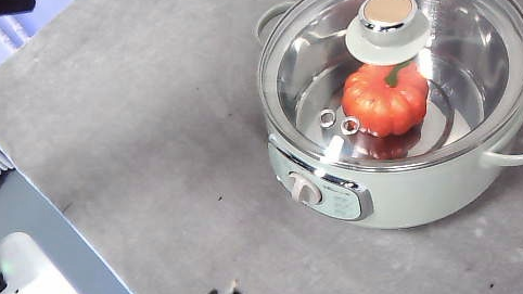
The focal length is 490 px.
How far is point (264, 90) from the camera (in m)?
0.481
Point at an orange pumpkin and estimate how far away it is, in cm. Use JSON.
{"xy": [385, 98], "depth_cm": 47.0}
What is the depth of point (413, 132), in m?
0.502
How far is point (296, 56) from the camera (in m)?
0.511
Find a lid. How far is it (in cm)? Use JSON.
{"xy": [400, 14], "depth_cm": 39.6}
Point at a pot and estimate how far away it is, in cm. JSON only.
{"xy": [468, 36], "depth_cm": 47.3}
